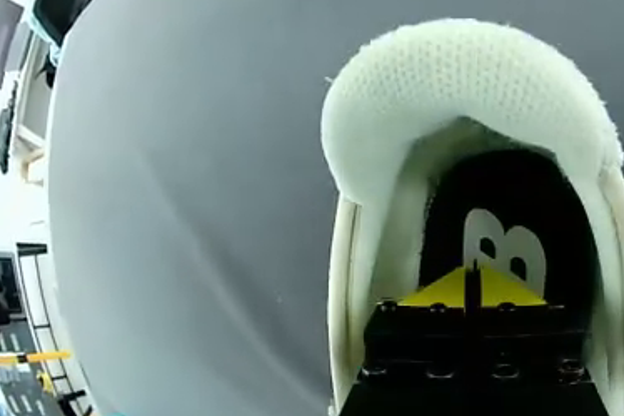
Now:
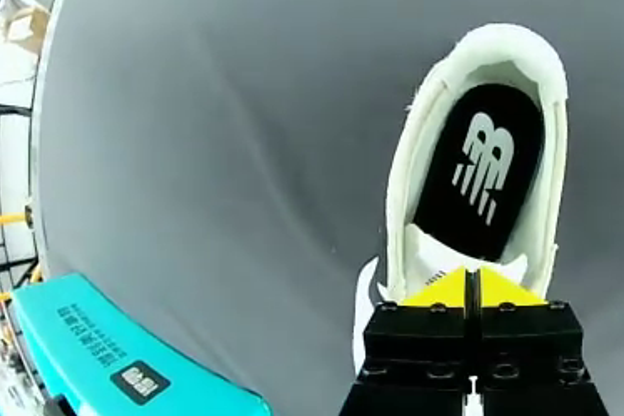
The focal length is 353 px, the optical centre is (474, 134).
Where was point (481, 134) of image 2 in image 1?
[486, 244]
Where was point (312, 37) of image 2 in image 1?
[248, 141]
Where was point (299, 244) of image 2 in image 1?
[301, 397]
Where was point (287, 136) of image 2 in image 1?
[250, 271]
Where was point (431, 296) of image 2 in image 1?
on the gripper
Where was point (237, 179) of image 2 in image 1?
[217, 326]
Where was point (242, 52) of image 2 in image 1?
[187, 176]
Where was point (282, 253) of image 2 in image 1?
[287, 406]
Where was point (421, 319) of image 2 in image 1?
on the gripper
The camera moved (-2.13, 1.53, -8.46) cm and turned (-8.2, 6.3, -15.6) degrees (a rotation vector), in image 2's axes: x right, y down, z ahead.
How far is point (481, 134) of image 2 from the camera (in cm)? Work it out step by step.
In image 1: (486, 244)
Lens distortion: small
With the camera's turn undone = (486, 244) rotated by (8.2, -6.3, 15.6) degrees = (425, 186)
Disparity in x = 425 − 481 = -56 px
Pixels from centre = 425 − 474 = -49 px
Depth = (focal length × move right − pixels from centre × move ahead) / disparity = (353 × (-2.13) − (-49) × (-8.46)) / (-56) = (-751.89 − 414.54) / (-56) = -1166.43 / (-56) = 20.8 cm
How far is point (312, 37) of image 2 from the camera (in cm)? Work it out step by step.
In image 1: (248, 141)
Lens distortion: too large to triangulate
Depth ≈ 24.4 cm
